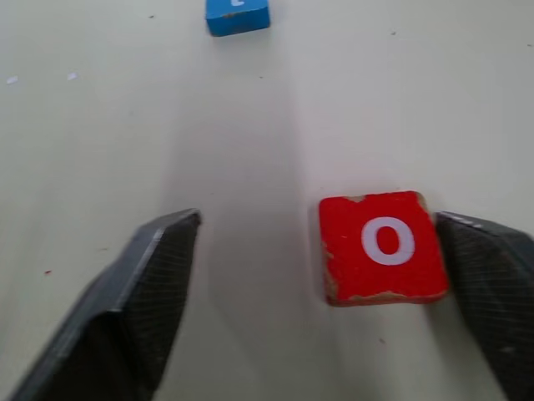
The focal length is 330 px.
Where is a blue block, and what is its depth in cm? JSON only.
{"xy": [229, 17], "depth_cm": 15.4}
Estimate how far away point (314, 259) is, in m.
0.106
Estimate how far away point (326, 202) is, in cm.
10.0
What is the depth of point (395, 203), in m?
0.095
